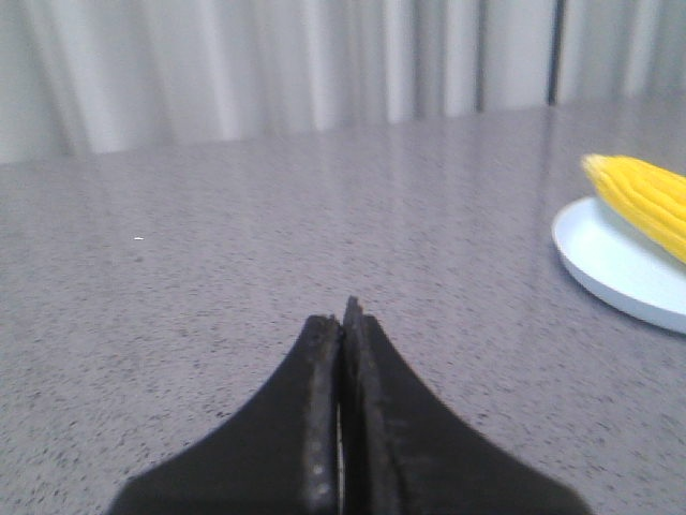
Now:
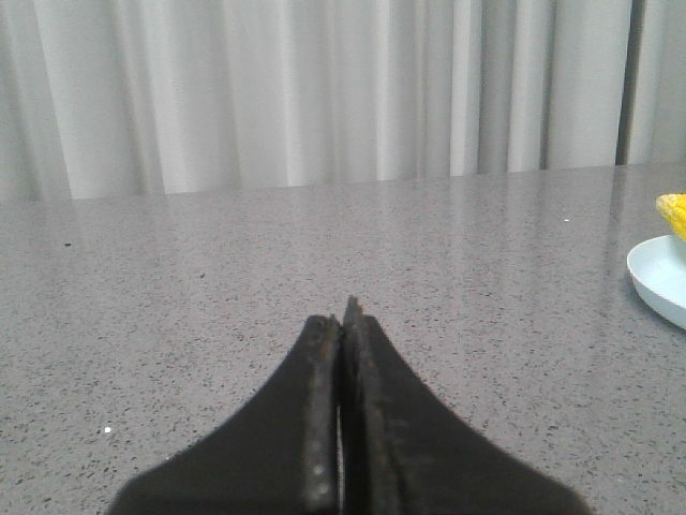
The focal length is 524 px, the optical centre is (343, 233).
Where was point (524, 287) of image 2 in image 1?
[460, 257]
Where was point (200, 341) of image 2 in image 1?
[143, 340]
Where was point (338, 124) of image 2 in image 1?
[272, 72]
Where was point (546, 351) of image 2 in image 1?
[478, 331]
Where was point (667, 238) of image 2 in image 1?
[592, 201]
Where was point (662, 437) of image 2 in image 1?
[580, 419]
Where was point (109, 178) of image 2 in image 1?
[27, 138]
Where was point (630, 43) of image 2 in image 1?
out of view
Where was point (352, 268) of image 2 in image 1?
[293, 243]
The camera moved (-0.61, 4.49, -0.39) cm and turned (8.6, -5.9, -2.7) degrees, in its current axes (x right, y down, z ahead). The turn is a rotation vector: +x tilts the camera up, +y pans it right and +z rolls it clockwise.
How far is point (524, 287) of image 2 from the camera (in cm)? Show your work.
Same point in image 1: (460, 257)
Lens distortion: small
With the camera's turn undone = (460, 257) rotated by (-8.6, 5.9, 2.7) degrees = (518, 346)
Shift in y = 346 − 287 = 59 px
Pixels from centre = 346 − 233 = 113 px
Depth = (focal length × move down − pixels from centre × move ahead) / shift = (524 × 4.49 − 113 × (-0.39)) / 59 = (2352.76 − (-44.07)) / 59 = 2396.83 / 59 = 40.6 cm
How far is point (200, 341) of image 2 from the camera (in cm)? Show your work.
Same point in image 1: (143, 340)
Lens distortion: small
With the camera's turn undone = (143, 340) rotated by (-8.6, 5.9, 2.7) degrees = (189, 411)
Shift in y = 411 − 341 = 70 px
Pixels from centre = 411 − 233 = 178 px
Depth = (focal length × move down − pixels from centre × move ahead) / shift = (524 × 4.49 − 178 × (-0.39)) / 70 = (2352.76 − (-69.42)) / 70 = 2422.18 / 70 = 34.6 cm
